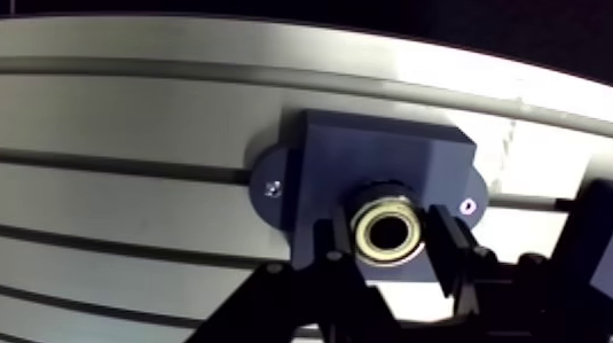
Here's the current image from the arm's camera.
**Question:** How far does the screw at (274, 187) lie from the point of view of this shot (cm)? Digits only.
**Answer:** 20.5

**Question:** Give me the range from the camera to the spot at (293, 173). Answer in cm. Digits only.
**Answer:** 19.4

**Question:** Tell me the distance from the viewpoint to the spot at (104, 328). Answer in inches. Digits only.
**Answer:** 9.8

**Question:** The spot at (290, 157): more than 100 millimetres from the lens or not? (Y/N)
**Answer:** Y

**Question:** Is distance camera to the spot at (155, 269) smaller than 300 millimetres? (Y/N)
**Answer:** Y

